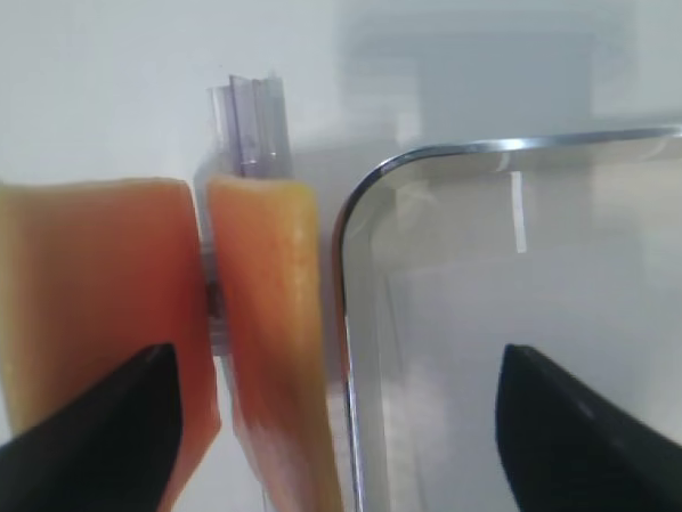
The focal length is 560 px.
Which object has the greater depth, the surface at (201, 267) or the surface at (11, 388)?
The surface at (201, 267) is farther.
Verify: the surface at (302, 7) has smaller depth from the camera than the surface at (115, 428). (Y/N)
N
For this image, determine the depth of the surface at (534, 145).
That's 0.165 meters.
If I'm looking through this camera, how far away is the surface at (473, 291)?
About 0.181 meters.
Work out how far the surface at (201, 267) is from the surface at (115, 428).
It comes to 0.084 meters.
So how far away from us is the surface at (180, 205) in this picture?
0.156 meters or so.
